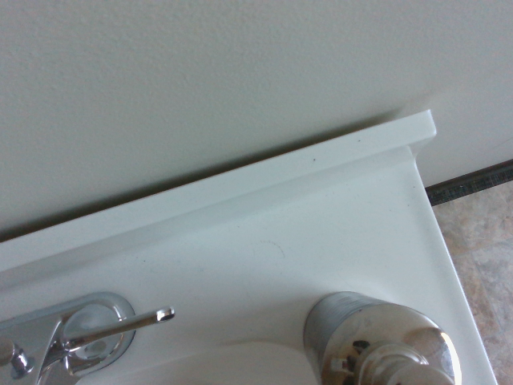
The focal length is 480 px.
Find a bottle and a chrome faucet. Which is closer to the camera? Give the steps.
Bottle: pixel (362, 340), depth: about 21.8 cm
Chrome faucet: pixel (68, 340), depth: about 29.6 cm
Depths: 21.8 < 29.6
Closer: bottle
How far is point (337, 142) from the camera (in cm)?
31.5
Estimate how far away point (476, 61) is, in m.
0.275
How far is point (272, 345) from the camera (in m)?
0.356
